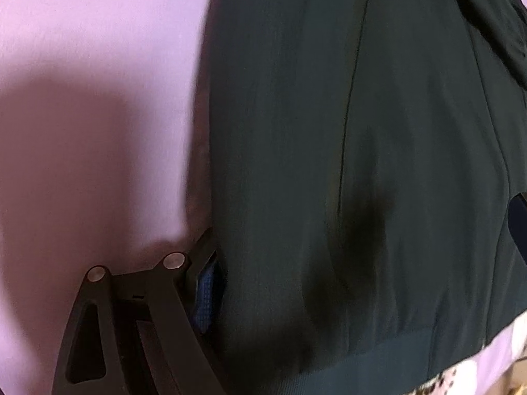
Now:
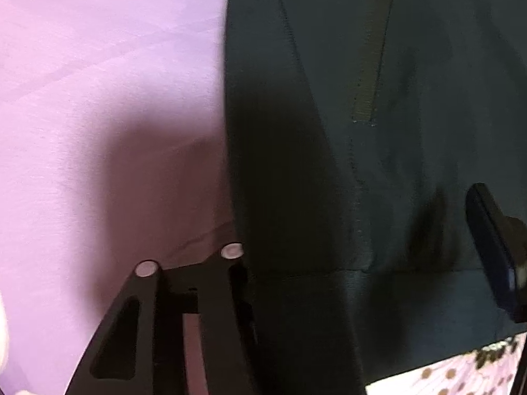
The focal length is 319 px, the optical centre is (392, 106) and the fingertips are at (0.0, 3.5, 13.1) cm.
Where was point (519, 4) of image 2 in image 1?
[461, 66]
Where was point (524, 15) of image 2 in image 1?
[464, 79]
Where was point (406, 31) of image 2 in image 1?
[367, 109]
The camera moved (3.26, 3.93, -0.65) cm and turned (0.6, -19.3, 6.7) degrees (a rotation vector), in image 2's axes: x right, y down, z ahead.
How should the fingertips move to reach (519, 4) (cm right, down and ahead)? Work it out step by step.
Same point in image 1: (461, 66)
Lens distortion: too large to triangulate
Depth by eye ≈ 23.5 cm
Right of the camera ≈ 10.3 cm
Down from the camera ≈ -8.3 cm
From the fingertips = (right, down, depth) - fingertips = (10.3, -8.3, 23.5) - (0.0, 3.5, 13.1) = (10.3, -11.8, 10.4) cm
Would the fingertips close on that exact spot? no
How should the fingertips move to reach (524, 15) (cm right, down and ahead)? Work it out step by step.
Same point in image 1: (464, 79)
Lens distortion: too large to triangulate
Depth by eye ≈ 23.1 cm
Right of the camera ≈ 10.5 cm
Down from the camera ≈ -7.2 cm
From the fingertips = (right, down, depth) - fingertips = (10.5, -7.2, 23.1) - (0.0, 3.5, 13.1) = (10.5, -10.7, 10.0) cm
Would the fingertips close on that exact spot? no
